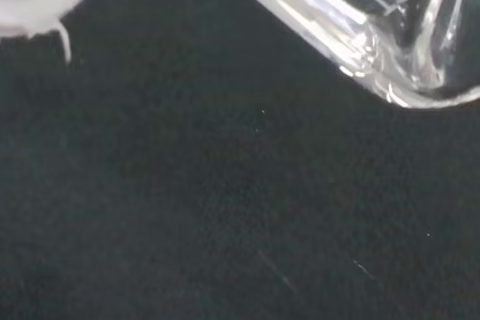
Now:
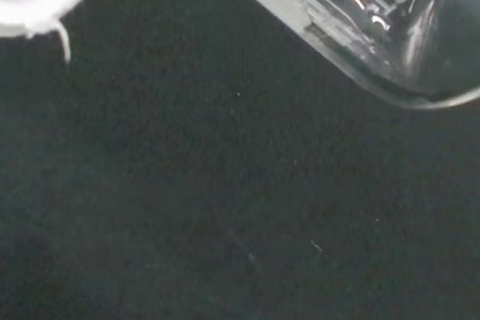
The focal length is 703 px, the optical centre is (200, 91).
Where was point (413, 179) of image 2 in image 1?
[467, 190]
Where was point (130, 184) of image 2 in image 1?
[148, 209]
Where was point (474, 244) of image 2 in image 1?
out of view
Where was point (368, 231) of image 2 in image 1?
[419, 248]
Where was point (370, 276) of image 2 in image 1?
[425, 297]
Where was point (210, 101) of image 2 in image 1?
[232, 120]
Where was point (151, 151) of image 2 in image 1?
[170, 174]
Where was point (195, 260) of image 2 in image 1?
[223, 286]
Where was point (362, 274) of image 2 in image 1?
[415, 294]
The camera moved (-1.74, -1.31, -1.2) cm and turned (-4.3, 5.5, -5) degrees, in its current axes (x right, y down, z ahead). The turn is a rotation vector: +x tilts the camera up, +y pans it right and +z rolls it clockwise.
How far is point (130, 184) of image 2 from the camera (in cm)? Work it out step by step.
Same point in image 1: (148, 209)
Lens distortion: small
With the camera's turn undone = (148, 209) rotated by (4.3, -5.5, 5) degrees = (72, 149)
Disparity in x = 72 − 130 = -58 px
Pixels from centre = 72 − 200 = -128 px
Depth = (focal length × move right − pixels from centre × move ahead) ÷ disparity = (703 × (-1.74) − (-128) × (-1.2)) ÷ (-58) = (-1223.22 − 153.6) ÷ (-58) = -1376.82 ÷ (-58) = 23.7 cm
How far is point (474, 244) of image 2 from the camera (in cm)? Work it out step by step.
Same point in image 1: out of view, so can't triangulate
Estimated depth ≈ 33.3 cm
